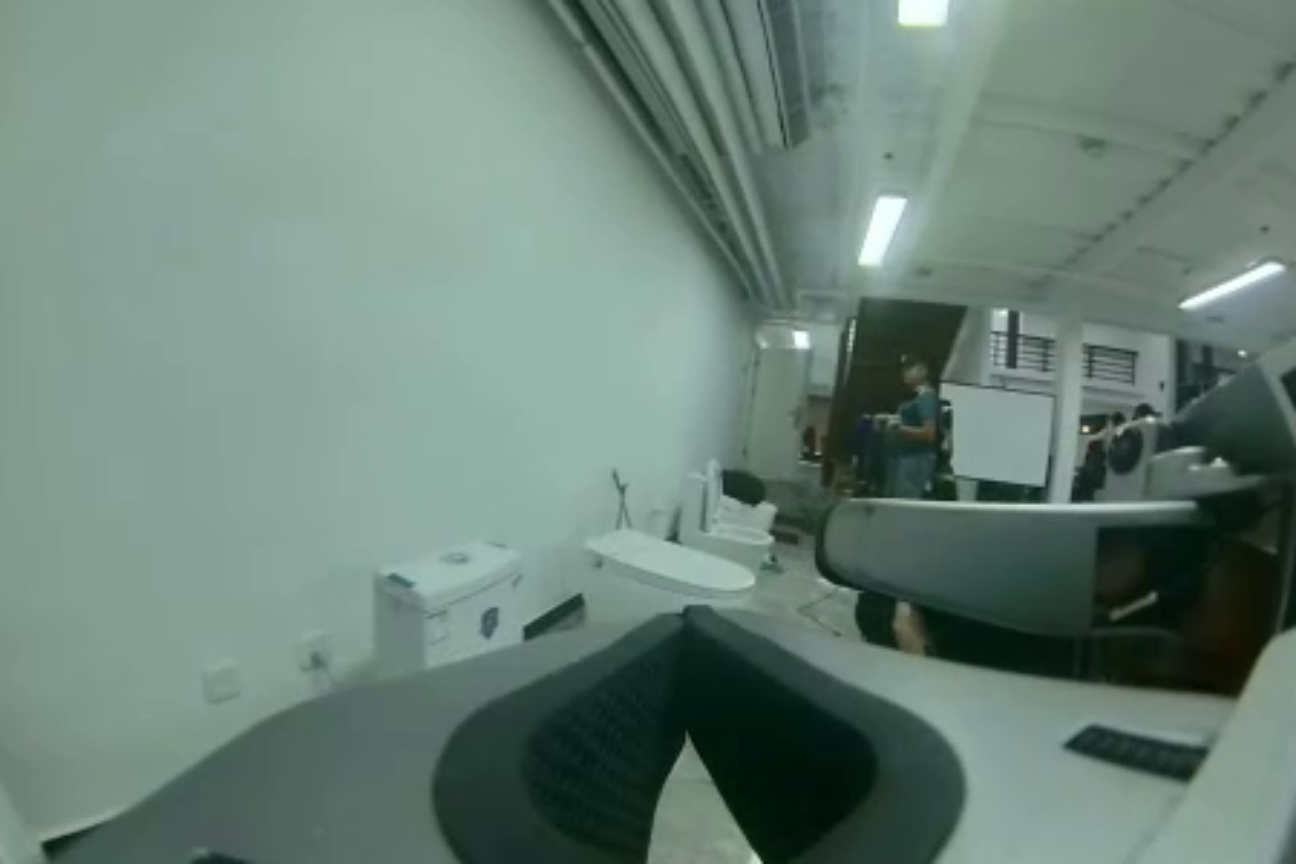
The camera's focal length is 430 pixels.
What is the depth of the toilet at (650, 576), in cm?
167.0
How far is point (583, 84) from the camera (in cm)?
154.8
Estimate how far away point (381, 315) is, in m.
0.96
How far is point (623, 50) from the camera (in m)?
1.54
